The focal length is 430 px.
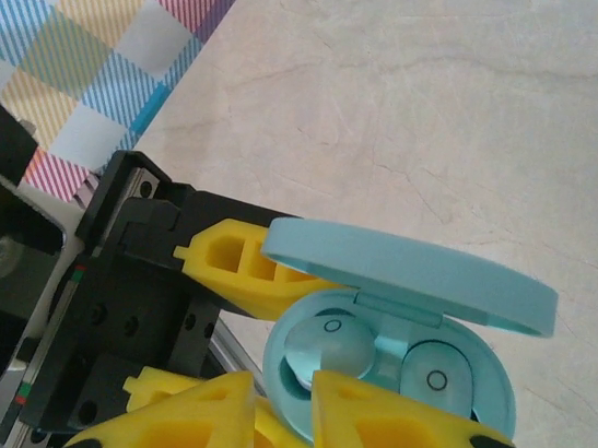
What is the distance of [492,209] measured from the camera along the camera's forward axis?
35.7cm

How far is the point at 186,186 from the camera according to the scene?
157mm

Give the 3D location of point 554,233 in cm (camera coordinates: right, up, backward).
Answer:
(19.2, -0.7, -33.1)

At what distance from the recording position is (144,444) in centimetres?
6.5

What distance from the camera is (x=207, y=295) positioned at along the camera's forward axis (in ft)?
0.496

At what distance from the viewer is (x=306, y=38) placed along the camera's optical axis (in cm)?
50.6

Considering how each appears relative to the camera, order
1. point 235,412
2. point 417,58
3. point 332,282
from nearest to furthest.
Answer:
1. point 235,412
2. point 332,282
3. point 417,58

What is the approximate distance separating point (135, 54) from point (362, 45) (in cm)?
33.3

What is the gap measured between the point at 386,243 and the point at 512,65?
37.5 cm

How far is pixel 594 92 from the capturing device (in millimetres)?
345

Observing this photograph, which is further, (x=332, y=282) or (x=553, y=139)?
(x=553, y=139)

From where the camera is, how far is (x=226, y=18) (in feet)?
1.935

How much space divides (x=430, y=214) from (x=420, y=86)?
129mm

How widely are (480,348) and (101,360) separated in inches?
3.79

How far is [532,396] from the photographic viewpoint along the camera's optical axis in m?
0.310

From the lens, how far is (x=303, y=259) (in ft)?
0.277

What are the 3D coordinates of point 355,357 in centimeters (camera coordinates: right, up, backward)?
(1.3, -3.1, -10.0)

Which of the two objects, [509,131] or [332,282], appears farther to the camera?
[509,131]

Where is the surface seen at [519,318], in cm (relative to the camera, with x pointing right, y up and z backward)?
(3.7, -1.6, -7.3)

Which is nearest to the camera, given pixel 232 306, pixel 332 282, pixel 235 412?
pixel 235 412

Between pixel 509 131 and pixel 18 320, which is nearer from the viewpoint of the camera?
pixel 18 320

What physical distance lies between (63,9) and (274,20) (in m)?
0.259

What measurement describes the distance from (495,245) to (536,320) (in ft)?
0.976
